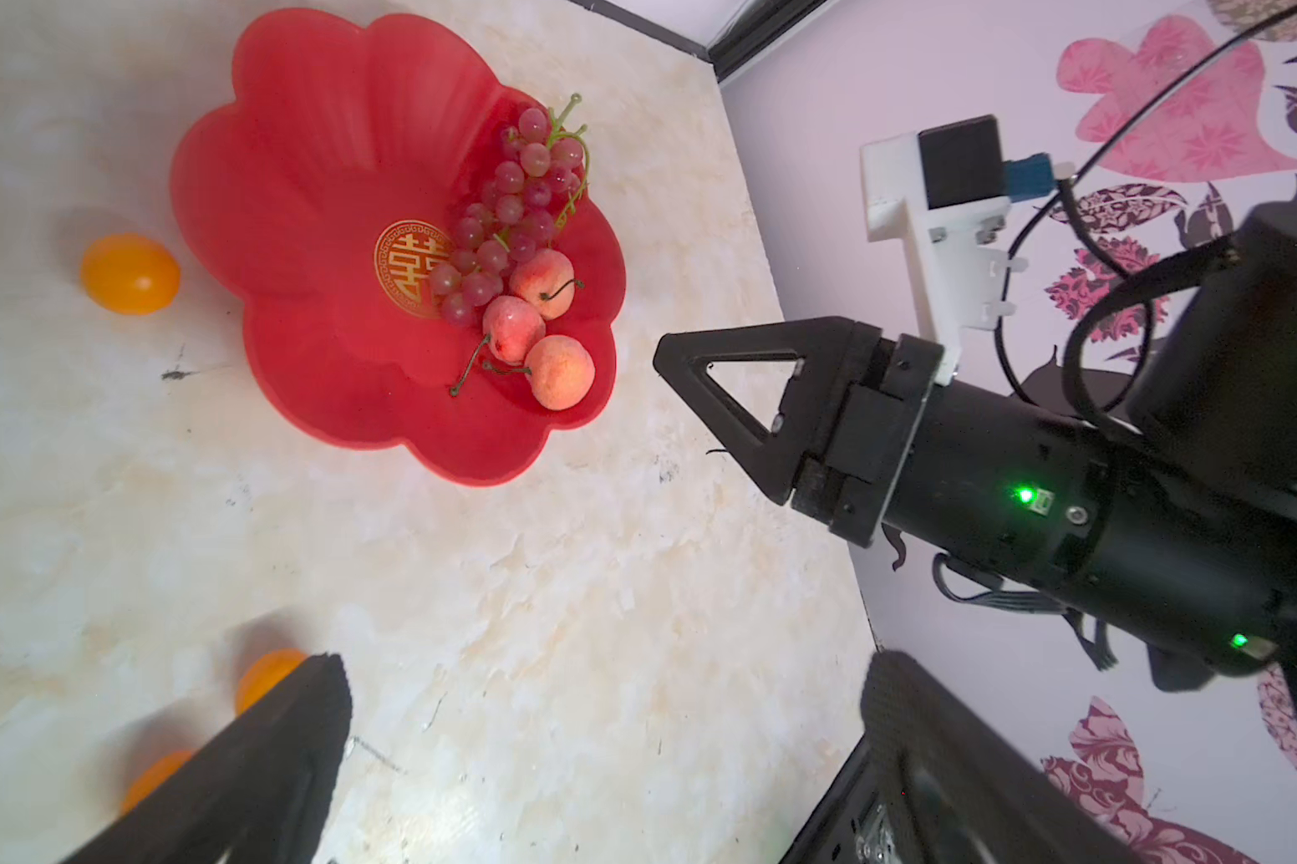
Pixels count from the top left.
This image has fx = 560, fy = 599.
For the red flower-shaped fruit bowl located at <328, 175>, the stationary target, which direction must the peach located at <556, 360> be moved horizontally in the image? left
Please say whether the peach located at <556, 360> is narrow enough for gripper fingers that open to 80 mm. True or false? true
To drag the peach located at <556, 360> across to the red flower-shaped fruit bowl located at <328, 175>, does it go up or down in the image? up
